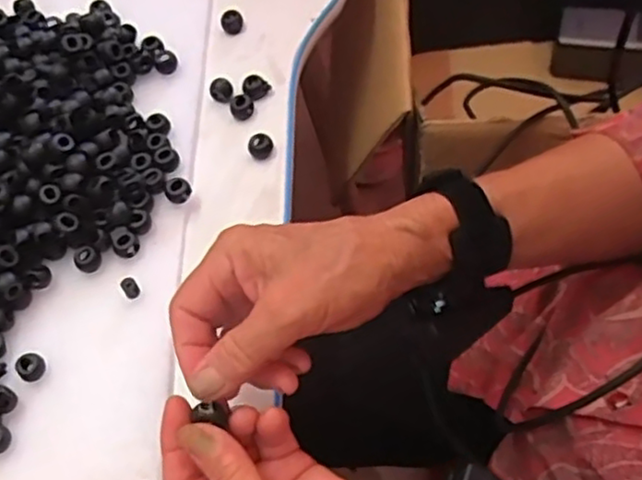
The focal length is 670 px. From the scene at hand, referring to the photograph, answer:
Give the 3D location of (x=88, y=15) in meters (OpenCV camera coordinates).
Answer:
(-0.191, -0.181, 0.559)

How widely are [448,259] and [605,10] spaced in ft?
1.656

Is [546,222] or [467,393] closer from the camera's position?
[546,222]

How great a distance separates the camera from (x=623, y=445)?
14.17 inches

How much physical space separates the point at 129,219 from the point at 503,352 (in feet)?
0.914

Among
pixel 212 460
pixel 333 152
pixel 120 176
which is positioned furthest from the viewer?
pixel 333 152

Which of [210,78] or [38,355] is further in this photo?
[210,78]

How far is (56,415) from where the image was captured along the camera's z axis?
1.286 ft

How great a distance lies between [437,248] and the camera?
0.341 meters

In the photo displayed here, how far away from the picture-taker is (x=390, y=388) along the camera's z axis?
542mm

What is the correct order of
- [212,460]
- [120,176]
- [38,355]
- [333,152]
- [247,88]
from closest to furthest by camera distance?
[212,460] < [38,355] < [120,176] < [247,88] < [333,152]

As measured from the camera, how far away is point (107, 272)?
0.437 metres

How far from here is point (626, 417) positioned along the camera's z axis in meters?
0.365

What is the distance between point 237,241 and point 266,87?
0.737ft

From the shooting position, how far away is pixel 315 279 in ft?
1.011

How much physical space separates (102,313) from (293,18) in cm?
29.0

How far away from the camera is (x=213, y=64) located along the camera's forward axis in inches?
21.12

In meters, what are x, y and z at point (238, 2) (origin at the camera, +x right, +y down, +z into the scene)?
(-0.070, -0.194, 0.578)

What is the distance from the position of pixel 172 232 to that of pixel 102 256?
49 millimetres

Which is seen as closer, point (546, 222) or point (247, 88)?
point (546, 222)

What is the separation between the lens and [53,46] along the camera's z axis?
0.525m

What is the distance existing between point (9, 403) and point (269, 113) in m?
0.273

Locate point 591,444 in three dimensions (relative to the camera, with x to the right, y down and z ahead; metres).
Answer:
(0.150, 0.114, 0.372)
